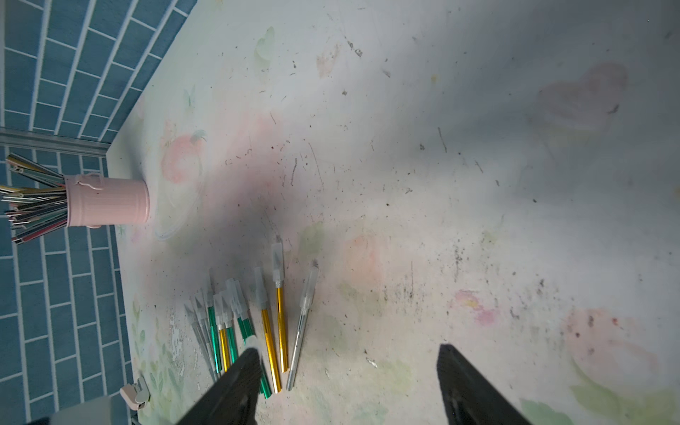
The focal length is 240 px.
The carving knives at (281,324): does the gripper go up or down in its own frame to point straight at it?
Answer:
Down.
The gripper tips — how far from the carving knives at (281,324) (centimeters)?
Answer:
20.7 centimetres.
